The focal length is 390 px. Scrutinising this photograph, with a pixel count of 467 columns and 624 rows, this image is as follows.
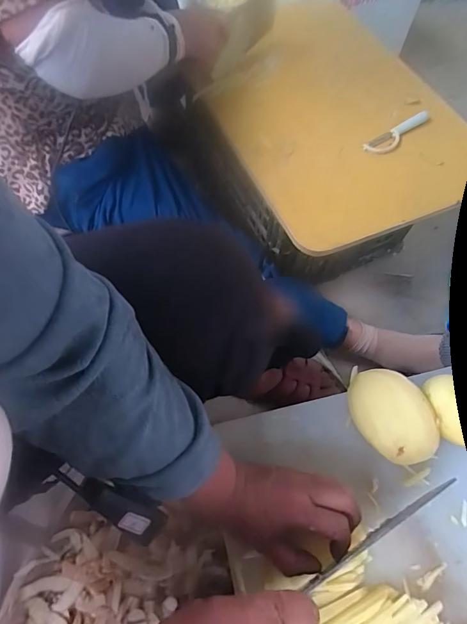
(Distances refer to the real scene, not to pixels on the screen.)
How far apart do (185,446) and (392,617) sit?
0.256 m

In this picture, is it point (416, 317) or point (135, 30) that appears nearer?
point (135, 30)

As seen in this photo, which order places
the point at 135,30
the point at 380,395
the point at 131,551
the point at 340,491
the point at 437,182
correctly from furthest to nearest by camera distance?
the point at 437,182, the point at 131,551, the point at 135,30, the point at 380,395, the point at 340,491

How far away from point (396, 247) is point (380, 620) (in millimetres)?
740

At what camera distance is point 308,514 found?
1.125 feet

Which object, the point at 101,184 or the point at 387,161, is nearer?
the point at 101,184

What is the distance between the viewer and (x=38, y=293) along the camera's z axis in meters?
0.186

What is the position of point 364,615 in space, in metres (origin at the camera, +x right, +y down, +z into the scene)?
(0.118, 0.274, 0.356)

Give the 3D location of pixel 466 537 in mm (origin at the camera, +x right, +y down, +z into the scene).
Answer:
(236, 228, 399)

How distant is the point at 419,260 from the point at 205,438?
0.773 m

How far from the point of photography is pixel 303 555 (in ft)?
1.168

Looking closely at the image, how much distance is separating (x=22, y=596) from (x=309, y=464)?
45.1 centimetres

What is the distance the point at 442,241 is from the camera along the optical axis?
929mm

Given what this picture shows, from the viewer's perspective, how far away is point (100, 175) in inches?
23.09

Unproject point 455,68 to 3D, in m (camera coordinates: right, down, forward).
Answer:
(0.636, -0.698, 1.128)

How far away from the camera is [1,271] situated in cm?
16.6

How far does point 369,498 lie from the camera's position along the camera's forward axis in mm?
410

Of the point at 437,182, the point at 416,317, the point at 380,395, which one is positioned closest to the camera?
the point at 380,395

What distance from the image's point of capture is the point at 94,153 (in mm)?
608

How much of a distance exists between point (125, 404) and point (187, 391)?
74mm

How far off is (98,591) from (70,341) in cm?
49.5

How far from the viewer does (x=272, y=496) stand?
354mm

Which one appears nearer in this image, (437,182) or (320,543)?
(320,543)
